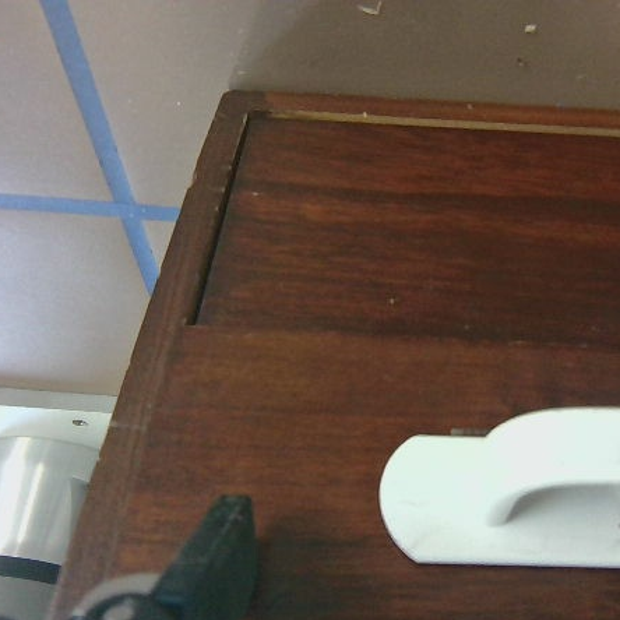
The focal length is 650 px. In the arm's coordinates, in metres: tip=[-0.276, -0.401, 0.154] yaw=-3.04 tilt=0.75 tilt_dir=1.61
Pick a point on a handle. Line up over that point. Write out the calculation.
Handle: at (596, 482)
Where the gripper would land: (443, 492)
Gap right in the image ~ 0.031 m
Gap up in the image ~ 0.025 m
Image right, in the arm's axes = (cos(yaw), sin(yaw)) = (cos(-3.04), sin(-3.04)) = (-0.995, -0.101)
Image up, in the arm's axes = (-sin(yaw), cos(yaw)) = (0.101, -0.995)
Move = gap right * image right + gap up * image up = 0.031 * (-0.995, -0.101) + 0.025 * (0.101, -0.995) = (-0.028, -0.028) m
Target = tip + move = (-0.276, -0.401) + (-0.028, -0.028) = (-0.304, -0.429) m
Distance to move = sqrt((-0.028)**2 + (-0.028)**2) = 0.040 m
Lined up before moving (within 0.02 m)? 0.040 >= 0.02, so no
